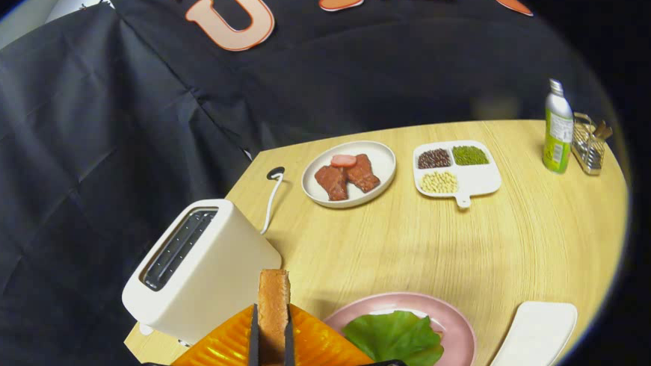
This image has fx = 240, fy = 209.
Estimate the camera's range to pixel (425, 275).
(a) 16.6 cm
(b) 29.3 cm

b

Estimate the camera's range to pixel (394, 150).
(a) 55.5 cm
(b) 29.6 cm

a

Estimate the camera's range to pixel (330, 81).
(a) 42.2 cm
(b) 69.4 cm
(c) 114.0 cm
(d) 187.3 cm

b

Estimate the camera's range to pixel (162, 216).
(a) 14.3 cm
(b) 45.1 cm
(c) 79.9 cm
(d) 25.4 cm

c

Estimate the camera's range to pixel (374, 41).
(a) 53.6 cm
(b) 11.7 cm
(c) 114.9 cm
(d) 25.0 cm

a

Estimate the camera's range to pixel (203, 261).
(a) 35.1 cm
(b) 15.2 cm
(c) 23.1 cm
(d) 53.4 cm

c

